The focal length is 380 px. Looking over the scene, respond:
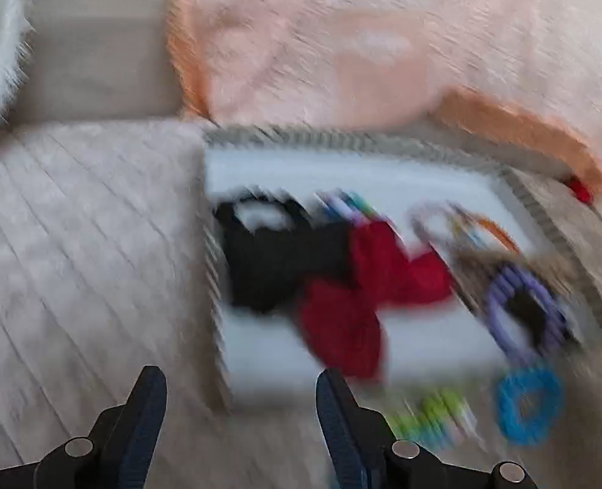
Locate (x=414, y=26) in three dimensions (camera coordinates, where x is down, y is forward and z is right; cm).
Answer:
(-23.6, 34.6, 13.1)

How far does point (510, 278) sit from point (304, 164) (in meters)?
0.198

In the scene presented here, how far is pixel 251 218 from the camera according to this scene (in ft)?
0.894

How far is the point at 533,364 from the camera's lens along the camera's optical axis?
22.7cm

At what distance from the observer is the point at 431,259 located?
0.776ft

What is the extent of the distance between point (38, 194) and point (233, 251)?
0.645 ft

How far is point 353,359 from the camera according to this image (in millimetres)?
195

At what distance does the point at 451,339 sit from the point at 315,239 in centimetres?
11.4

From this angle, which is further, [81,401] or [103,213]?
[103,213]

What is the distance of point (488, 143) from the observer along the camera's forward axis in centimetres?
45.5

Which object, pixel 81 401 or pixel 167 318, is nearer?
pixel 81 401

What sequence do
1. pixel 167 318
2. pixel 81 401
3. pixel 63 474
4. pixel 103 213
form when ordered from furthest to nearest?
pixel 103 213
pixel 167 318
pixel 81 401
pixel 63 474

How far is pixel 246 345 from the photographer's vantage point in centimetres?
19.7

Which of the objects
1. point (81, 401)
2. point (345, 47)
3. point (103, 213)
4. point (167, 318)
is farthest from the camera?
point (345, 47)

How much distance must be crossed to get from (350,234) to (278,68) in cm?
24.3

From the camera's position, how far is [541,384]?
219 mm

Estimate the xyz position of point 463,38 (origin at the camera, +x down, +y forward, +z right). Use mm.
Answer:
(-232, 348, 189)

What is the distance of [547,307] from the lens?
242mm

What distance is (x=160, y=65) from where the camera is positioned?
0.368m

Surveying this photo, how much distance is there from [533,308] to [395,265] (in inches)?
5.22

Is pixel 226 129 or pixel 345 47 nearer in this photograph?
pixel 226 129

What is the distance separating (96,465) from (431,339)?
0.694ft

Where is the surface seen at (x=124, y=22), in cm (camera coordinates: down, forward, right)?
(-25.4, 33.2, -18.1)
